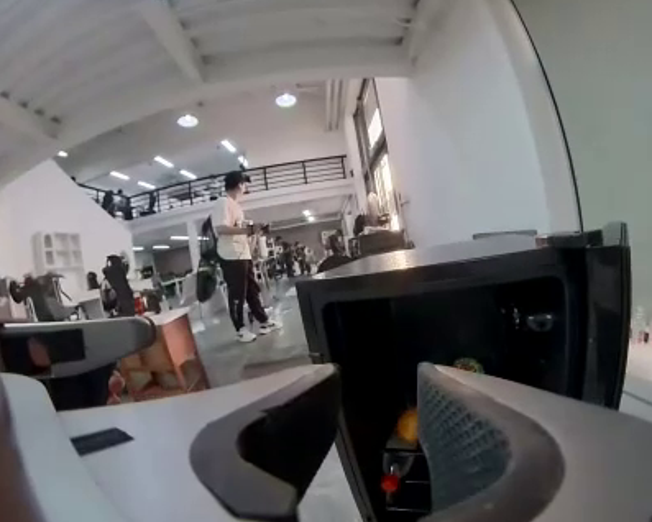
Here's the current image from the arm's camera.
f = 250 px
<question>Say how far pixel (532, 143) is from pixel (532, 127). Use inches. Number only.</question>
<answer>3.6</answer>
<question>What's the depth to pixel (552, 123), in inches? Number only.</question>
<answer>35.2</answer>
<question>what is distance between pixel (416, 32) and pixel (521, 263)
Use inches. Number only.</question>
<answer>98.8</answer>
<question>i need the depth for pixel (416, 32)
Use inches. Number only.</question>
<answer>63.1</answer>
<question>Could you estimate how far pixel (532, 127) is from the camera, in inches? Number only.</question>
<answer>36.0</answer>
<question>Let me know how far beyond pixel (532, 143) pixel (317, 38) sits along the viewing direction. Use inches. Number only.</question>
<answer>35.6</answer>
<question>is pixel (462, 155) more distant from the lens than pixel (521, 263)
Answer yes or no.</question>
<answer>yes</answer>
